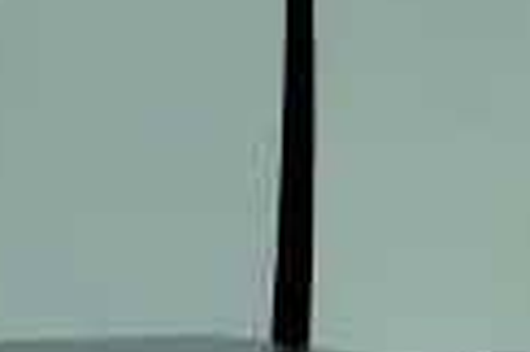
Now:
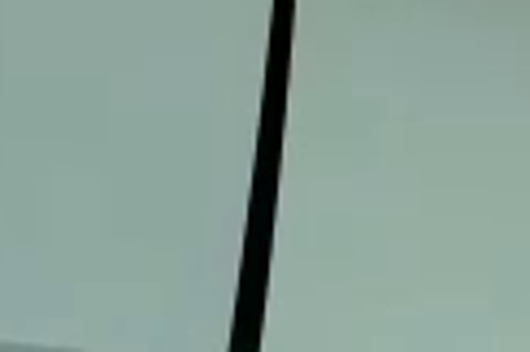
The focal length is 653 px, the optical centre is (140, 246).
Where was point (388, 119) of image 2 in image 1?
[410, 49]
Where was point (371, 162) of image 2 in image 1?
[399, 96]
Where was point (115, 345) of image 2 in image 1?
[162, 324]
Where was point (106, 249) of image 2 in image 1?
[142, 213]
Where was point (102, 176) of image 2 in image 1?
[129, 127]
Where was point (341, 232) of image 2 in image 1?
[378, 173]
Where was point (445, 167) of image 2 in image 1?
[464, 97]
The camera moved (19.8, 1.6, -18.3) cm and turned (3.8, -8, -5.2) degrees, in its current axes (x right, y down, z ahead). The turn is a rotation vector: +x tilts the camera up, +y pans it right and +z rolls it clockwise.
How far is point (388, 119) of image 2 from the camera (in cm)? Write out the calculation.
In image 1: (410, 49)
Lens distortion: too large to triangulate
Depth by eye ≈ 131.6 cm
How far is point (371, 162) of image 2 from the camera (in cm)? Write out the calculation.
In image 1: (399, 96)
Lens distortion: too large to triangulate
Depth by eye ≈ 129.2 cm
